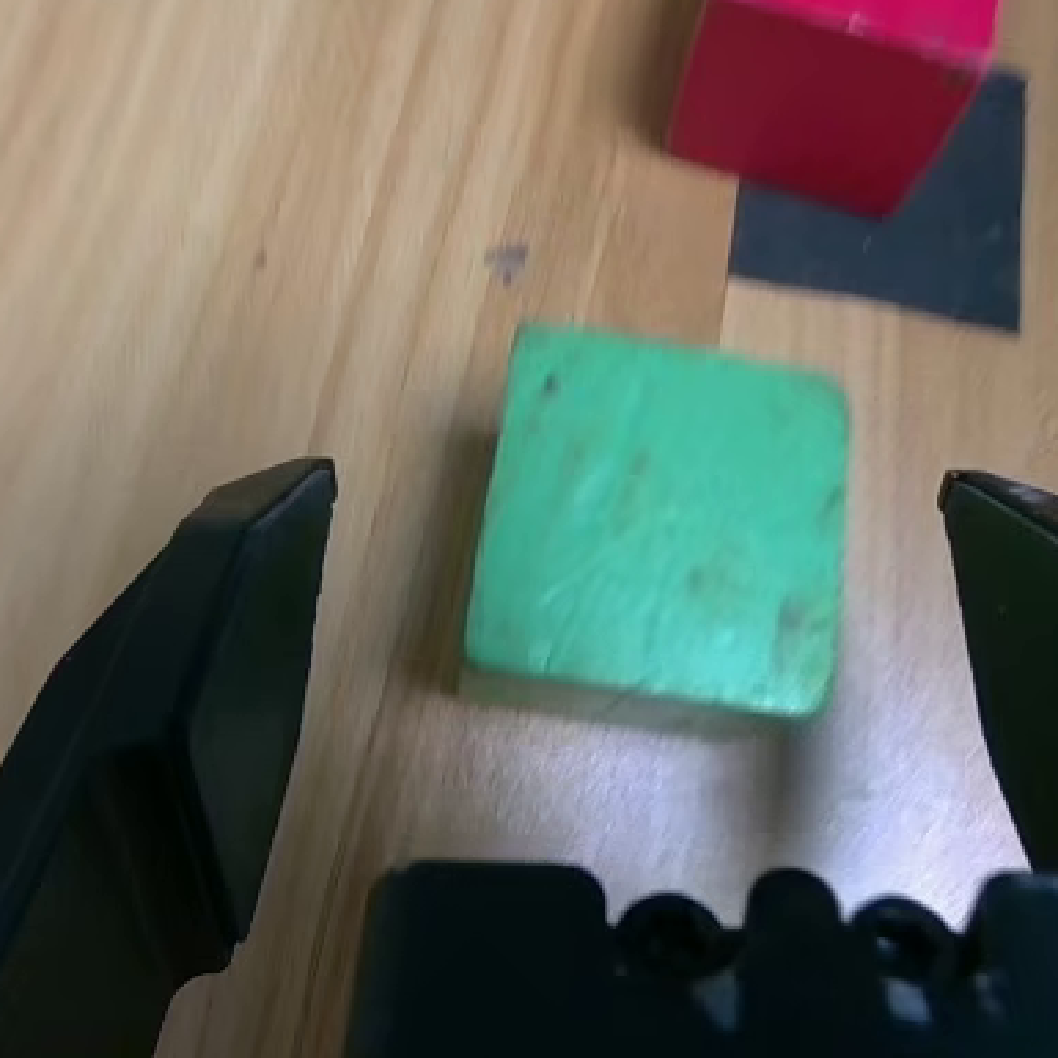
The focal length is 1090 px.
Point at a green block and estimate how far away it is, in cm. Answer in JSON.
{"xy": [658, 515], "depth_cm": 12.7}
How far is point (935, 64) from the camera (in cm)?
15.3
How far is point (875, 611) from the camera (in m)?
0.165
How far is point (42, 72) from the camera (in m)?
0.180
